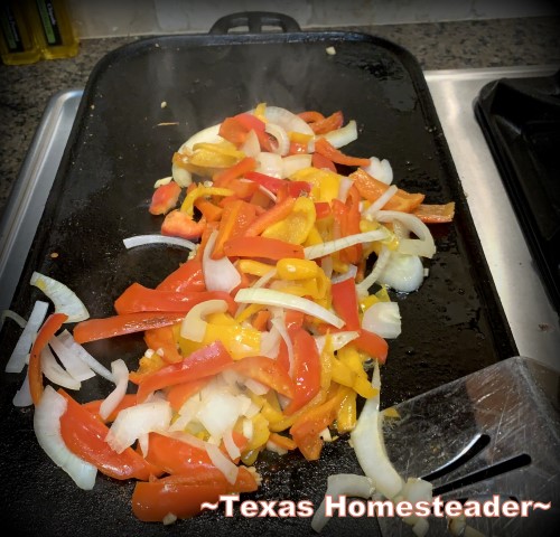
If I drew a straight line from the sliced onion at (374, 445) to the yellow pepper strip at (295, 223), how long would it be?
About 15.9 cm, straight-line.
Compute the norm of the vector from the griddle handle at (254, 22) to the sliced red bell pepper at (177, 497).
Roughly 44.8 cm.
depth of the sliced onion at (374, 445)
Depth: 52.6 cm.
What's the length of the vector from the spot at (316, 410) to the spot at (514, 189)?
~25.2 cm
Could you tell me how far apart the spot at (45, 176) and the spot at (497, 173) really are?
Roughly 35.8 cm.
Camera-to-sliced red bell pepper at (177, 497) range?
Somewhere near 49.8 cm.
